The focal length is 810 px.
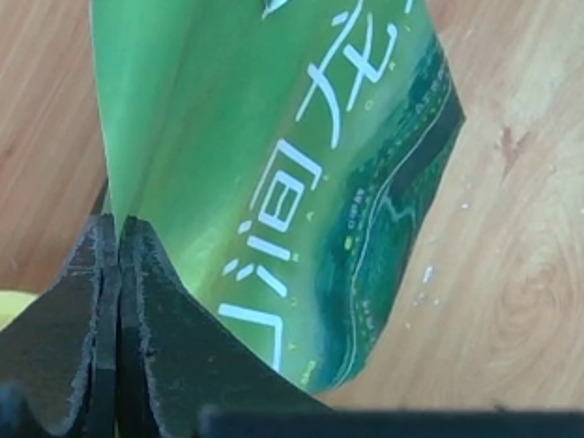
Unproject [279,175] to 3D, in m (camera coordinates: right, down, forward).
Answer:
(-0.004, -0.013, 0.231)

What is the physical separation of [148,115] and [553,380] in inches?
12.75

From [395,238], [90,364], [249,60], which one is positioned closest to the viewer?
[90,364]

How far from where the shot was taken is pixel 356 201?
28.6cm

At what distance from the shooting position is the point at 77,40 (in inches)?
17.39

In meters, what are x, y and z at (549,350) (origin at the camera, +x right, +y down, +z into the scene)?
(0.118, 0.061, 0.421)

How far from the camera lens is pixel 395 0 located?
0.254 meters

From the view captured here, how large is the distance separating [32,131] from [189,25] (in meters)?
0.309

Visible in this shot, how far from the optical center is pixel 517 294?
42.3cm

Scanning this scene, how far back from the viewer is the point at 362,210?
293 millimetres

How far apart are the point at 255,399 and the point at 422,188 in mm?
267

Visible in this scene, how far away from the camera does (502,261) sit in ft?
1.389

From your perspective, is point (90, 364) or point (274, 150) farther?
point (274, 150)

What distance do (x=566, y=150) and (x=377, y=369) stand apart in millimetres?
141

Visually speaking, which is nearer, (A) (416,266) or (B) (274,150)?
(B) (274,150)

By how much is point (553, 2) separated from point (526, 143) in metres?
0.072

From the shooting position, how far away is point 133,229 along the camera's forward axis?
0.134m

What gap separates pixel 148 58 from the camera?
0.147m

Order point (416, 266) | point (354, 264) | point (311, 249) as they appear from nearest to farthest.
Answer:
point (311, 249)
point (354, 264)
point (416, 266)

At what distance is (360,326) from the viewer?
0.310 meters

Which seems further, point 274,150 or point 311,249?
point 311,249

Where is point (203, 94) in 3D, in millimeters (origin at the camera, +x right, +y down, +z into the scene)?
(-20, -27, 177)

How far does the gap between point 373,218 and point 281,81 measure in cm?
10.1
